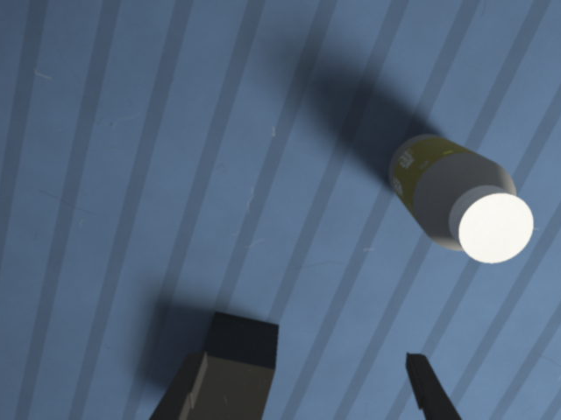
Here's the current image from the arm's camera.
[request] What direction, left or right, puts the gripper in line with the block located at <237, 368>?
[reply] left
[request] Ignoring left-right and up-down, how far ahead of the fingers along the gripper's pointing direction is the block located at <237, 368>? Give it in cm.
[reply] 10.6
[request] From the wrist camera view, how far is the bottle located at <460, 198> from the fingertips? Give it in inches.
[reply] 3.8
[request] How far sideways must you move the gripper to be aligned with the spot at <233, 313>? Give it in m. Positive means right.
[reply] -0.052
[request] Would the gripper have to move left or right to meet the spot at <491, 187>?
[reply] right
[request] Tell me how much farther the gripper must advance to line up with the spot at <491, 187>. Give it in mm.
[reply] 63
